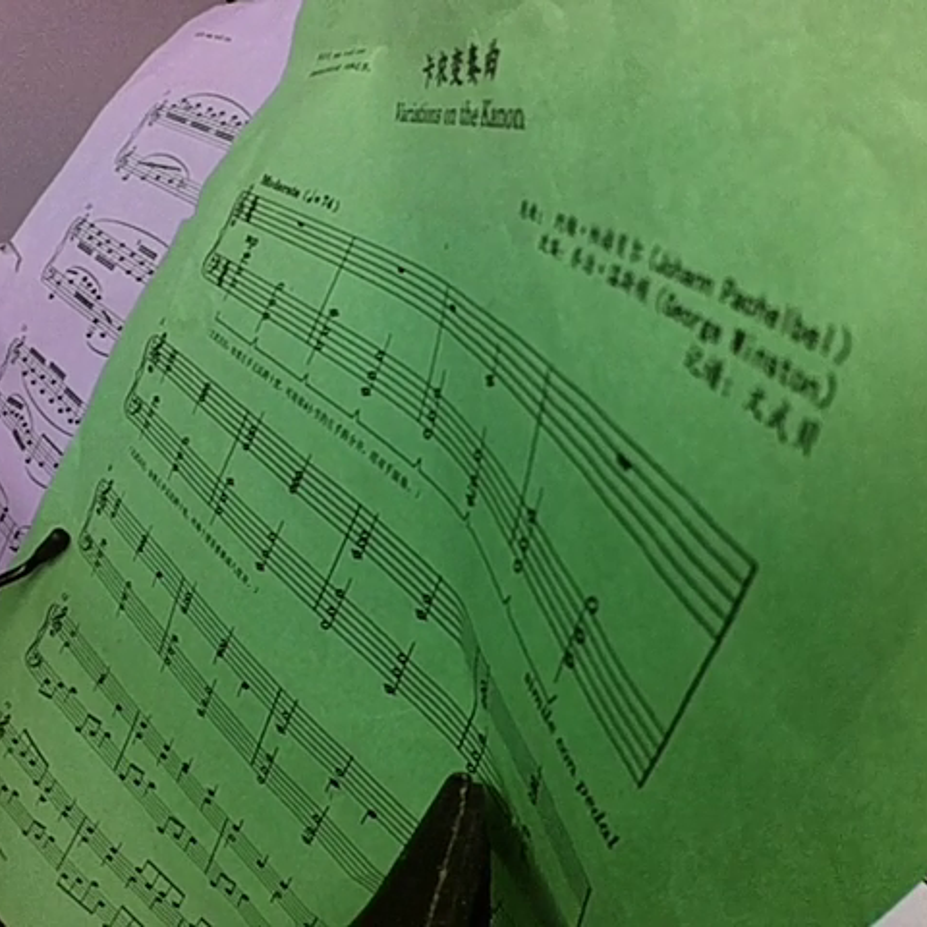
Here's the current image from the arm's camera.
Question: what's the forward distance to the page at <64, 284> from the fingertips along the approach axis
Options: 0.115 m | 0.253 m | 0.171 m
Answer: 0.115 m

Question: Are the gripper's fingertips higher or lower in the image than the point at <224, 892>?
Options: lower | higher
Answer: higher

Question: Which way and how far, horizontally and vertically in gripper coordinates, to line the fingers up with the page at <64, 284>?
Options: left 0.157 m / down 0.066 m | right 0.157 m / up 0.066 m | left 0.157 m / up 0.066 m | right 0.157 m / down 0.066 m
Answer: left 0.157 m / up 0.066 m

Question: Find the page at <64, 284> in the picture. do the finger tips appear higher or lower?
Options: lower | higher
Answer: lower

